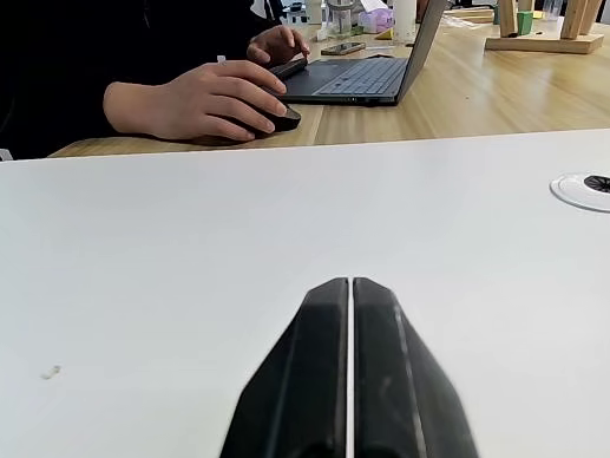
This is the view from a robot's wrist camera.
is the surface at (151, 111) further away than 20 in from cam nope
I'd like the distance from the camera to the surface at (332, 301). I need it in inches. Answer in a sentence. The z-distance from the camera to the surface at (332, 301) is 3.0 in.
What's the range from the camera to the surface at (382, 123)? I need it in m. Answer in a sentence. The camera is separated from the surface at (382, 123) by 0.413 m.
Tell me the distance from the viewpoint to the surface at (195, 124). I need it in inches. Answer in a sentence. Seen from the camera, the surface at (195, 124) lies at a depth of 15.8 in.
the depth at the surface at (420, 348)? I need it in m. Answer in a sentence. Relative to the camera, the surface at (420, 348) sits at a depth of 0.064 m.
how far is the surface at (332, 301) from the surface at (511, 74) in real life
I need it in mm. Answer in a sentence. The estimated distance from the surface at (332, 301) to the surface at (511, 74) is 601 mm.
